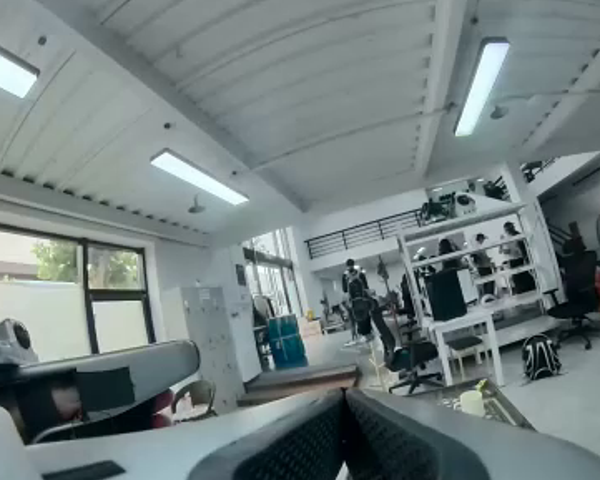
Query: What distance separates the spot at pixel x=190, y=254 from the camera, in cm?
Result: 413.6 centimeters
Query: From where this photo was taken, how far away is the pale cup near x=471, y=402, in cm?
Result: 62.8 centimeters
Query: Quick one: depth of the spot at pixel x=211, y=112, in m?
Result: 1.968 meters
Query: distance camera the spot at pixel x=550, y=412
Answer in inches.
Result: 37.6 inches
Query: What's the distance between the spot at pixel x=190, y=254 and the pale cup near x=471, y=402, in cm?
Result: 426.6 centimeters
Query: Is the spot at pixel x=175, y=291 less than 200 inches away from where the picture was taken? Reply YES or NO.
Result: YES
